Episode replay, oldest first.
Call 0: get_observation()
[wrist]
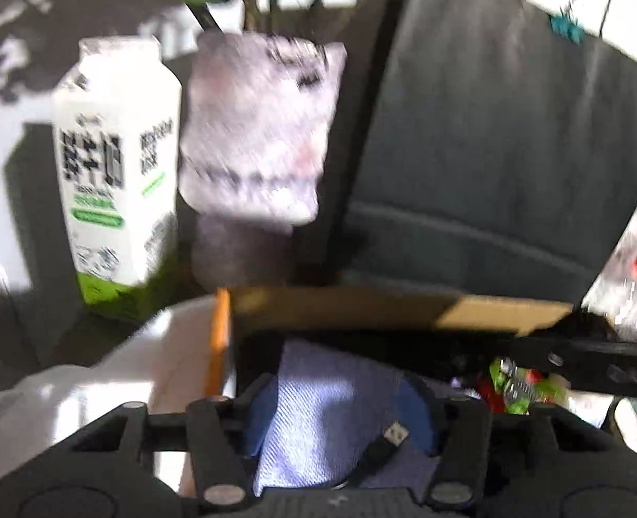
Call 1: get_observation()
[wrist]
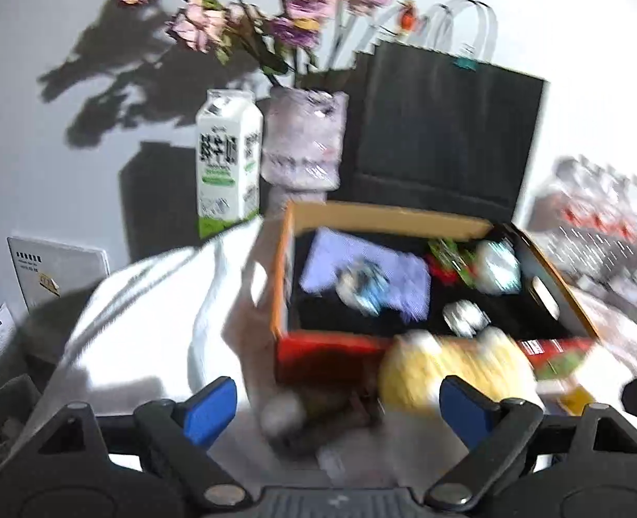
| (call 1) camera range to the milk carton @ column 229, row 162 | 20.5 inches |
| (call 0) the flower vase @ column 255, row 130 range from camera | 10.4 inches |
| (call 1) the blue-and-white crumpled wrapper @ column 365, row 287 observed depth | 16.2 inches |
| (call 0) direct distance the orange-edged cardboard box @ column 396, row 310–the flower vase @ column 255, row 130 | 6.2 inches |
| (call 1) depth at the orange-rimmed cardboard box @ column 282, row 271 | 14.4 inches |
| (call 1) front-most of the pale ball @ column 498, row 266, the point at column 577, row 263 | The pale ball @ column 498, row 266 |
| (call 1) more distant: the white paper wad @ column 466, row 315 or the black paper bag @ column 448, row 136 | The black paper bag |
